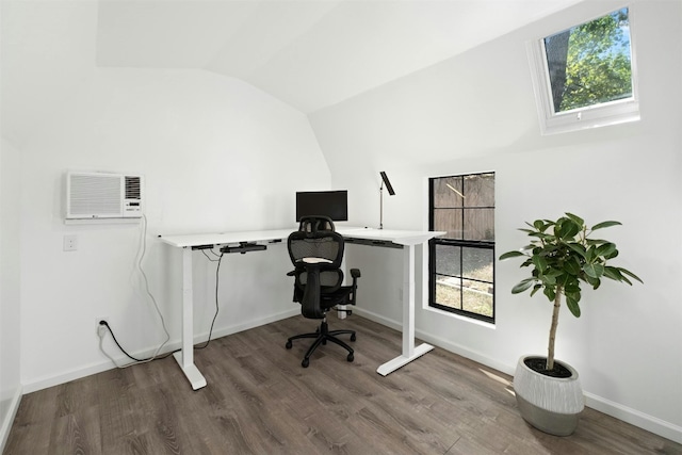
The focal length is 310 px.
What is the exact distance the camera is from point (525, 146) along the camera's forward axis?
2.44 metres

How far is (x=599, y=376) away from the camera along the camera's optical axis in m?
2.17

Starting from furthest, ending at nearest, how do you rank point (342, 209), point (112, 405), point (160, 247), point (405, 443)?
1. point (342, 209)
2. point (160, 247)
3. point (112, 405)
4. point (405, 443)

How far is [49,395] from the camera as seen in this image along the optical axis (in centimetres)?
231

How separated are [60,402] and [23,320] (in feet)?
2.18

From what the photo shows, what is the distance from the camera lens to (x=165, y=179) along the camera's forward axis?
2.92 meters

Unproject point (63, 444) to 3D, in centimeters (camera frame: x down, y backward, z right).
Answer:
(129, -185, -165)

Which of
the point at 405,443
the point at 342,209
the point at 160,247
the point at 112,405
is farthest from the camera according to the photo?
the point at 342,209

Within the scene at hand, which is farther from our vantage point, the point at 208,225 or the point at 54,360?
the point at 208,225

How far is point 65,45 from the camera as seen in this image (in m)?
1.75

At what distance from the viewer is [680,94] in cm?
175

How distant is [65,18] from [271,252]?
2599 mm

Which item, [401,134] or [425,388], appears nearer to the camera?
[425,388]

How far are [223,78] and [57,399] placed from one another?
121 inches

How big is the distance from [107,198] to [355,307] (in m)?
2.91

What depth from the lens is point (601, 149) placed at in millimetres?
2100

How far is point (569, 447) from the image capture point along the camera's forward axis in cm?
184

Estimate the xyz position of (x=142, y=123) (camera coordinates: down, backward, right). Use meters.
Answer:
(-0.93, -2.79, -1.78)

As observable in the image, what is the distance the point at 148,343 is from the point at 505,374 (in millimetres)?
3177

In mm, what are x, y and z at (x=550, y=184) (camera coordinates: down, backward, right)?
(-322, -2350, 1581)

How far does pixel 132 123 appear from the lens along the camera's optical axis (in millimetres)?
2736

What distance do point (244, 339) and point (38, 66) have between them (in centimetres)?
267

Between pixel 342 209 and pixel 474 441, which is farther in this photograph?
pixel 342 209
